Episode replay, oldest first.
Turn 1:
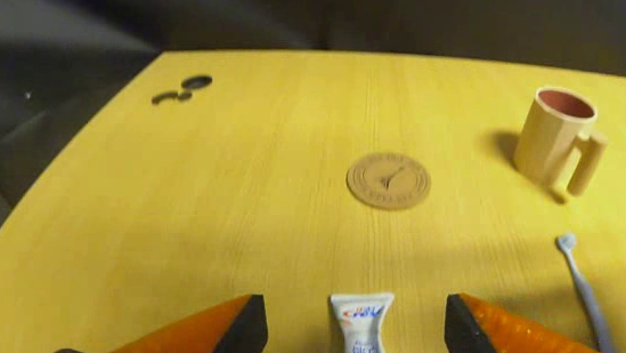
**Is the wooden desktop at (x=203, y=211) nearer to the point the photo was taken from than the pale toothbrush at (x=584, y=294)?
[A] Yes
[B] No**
[B]

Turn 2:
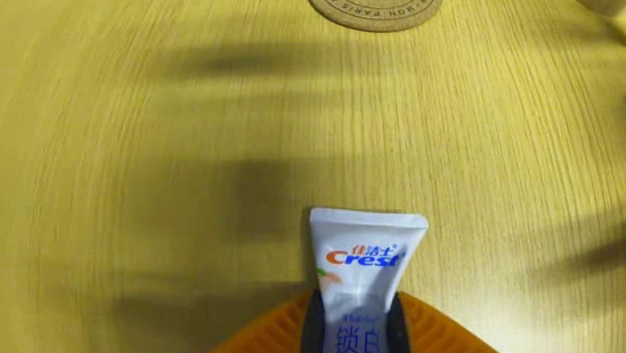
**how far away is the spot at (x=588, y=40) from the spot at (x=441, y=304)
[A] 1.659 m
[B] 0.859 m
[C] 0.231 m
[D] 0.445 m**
[C]

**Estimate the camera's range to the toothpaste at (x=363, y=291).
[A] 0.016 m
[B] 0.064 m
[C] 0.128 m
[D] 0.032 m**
[C]

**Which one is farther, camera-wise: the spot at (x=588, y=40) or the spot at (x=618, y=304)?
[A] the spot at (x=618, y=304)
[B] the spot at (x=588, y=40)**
[B]

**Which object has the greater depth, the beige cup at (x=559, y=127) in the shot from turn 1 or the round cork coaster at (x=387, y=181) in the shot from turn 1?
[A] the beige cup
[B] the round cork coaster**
[B]

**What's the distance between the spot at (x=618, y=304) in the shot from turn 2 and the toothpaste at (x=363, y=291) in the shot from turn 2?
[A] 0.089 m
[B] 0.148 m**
[B]

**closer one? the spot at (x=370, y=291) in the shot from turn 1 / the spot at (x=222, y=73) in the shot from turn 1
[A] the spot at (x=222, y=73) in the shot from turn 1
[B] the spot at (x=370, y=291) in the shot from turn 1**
[B]

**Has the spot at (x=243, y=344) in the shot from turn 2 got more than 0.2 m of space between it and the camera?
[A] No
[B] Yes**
[A]

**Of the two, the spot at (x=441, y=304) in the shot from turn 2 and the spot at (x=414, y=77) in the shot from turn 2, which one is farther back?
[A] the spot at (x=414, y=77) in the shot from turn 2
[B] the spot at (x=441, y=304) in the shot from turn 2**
[A]

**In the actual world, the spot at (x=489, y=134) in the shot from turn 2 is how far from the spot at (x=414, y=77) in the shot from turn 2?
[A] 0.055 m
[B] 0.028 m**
[A]

